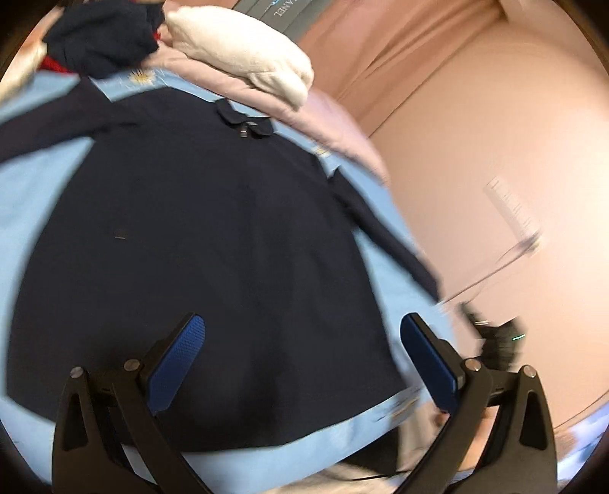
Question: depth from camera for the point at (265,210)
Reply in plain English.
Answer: Measured from the camera, the point at (265,210) is 369 millimeters away.

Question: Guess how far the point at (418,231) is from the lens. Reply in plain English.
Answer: The estimated depth of the point at (418,231) from the camera is 1214 millimeters.

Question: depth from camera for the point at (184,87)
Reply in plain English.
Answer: The image puts the point at (184,87) at a depth of 418 millimeters.

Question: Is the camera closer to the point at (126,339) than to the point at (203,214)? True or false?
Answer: True

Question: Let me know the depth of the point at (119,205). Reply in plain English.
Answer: The estimated depth of the point at (119,205) from the camera is 205 millimeters.

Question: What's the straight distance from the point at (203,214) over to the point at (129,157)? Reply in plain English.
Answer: The 3D distance between the point at (203,214) and the point at (129,157) comes to 143 millimeters.

